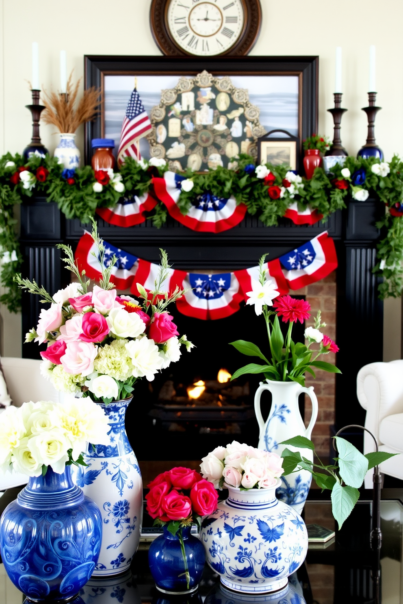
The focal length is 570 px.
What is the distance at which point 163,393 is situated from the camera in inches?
134

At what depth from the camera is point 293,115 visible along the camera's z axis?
320 centimetres

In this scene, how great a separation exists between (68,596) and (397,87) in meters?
3.15

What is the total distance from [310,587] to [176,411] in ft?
7.44

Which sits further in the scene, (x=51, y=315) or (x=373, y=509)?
(x=373, y=509)

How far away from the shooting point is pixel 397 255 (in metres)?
3.05

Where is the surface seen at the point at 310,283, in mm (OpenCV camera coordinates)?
(595, -101, 3123)

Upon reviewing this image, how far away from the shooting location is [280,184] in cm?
294

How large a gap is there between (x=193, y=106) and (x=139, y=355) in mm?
2465

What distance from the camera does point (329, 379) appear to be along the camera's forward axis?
333 cm

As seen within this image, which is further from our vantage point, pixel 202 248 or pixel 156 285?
pixel 202 248

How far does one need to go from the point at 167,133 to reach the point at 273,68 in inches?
26.9

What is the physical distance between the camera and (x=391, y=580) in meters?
1.19

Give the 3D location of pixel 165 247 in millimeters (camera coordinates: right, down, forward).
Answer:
(-196, -301, 3152)

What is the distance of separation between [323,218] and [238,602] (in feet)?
7.43

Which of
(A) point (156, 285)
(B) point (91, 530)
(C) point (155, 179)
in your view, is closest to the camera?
(B) point (91, 530)

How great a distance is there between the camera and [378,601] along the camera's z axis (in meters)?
1.11

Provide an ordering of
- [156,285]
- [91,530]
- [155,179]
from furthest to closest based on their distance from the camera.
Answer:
[155,179]
[156,285]
[91,530]

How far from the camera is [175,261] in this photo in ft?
10.3

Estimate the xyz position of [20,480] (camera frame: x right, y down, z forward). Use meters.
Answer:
(-0.68, 0.67, 2.16)

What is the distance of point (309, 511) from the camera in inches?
60.9

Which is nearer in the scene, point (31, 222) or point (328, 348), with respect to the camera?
point (328, 348)

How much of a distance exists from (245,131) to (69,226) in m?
1.11
